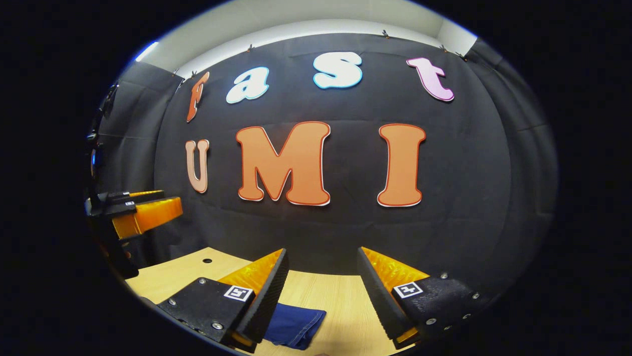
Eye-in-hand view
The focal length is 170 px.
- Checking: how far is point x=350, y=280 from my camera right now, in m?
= 0.560
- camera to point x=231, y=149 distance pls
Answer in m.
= 0.611
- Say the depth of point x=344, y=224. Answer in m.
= 0.551
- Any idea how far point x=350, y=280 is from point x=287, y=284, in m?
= 0.273
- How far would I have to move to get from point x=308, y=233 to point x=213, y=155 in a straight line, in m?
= 0.565
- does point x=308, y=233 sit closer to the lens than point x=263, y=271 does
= no
